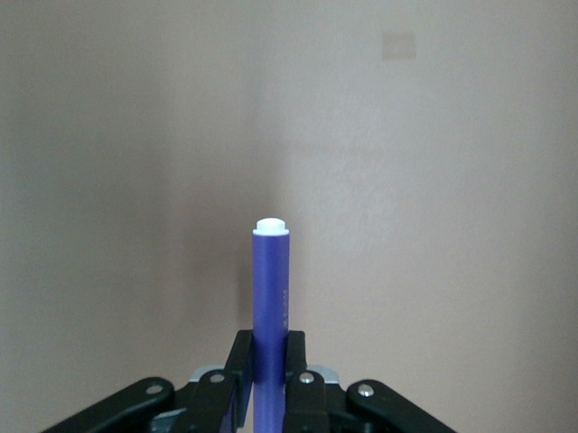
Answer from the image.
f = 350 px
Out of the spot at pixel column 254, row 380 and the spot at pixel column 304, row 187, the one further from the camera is the spot at pixel column 304, row 187.
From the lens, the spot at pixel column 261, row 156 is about three hundred seventeen millimetres away.
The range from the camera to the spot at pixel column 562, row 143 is three hundred eighteen millimetres.
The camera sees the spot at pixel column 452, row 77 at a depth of three hundred twelve millimetres.
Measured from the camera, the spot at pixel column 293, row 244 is three hundred twenty-four millimetres away.
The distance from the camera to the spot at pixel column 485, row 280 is three hundred twenty-nine millimetres.
